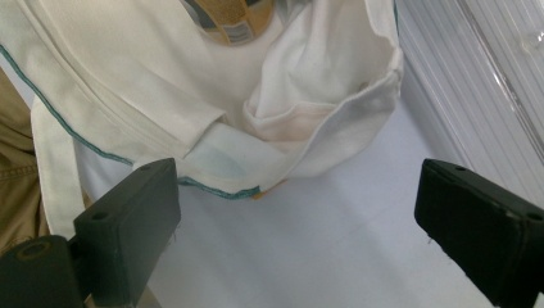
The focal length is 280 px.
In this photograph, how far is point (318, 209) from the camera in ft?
0.747

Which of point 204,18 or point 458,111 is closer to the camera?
point 204,18

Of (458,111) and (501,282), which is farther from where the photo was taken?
(458,111)

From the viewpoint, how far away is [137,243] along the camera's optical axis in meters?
0.070

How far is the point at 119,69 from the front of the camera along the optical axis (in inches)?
7.25

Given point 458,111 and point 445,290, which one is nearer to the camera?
point 458,111

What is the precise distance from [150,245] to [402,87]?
0.202 metres

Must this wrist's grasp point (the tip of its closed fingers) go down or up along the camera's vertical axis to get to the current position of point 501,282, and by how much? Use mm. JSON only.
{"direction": "down", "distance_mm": 24}

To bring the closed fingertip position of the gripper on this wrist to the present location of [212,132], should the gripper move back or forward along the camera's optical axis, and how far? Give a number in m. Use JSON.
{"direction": "forward", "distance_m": 0.054}

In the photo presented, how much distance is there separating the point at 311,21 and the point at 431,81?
0.115 m

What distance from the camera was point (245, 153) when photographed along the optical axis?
0.168 m

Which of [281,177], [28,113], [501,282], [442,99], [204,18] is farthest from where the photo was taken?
[28,113]

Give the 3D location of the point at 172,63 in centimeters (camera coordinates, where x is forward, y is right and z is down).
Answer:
(21.1, -7.5, -6.8)

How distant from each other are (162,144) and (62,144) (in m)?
0.106

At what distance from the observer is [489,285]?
69 millimetres

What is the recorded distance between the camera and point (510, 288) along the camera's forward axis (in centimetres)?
6.4

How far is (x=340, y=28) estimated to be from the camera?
0.509 feet

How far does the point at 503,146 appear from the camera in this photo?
0.697 feet

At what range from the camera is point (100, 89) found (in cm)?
16.6

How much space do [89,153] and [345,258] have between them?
229 millimetres

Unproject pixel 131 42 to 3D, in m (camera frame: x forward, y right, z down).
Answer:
(0.206, -0.104, -0.082)

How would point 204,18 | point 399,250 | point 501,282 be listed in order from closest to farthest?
point 501,282, point 204,18, point 399,250

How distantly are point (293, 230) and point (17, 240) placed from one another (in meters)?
0.323

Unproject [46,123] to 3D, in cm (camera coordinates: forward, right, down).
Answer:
(20.2, -16.4, -2.2)

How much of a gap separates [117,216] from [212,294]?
0.700 feet

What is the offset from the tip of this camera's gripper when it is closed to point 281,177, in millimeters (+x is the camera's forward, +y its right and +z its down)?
(10, -4, 4)

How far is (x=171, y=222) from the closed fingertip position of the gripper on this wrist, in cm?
4.9
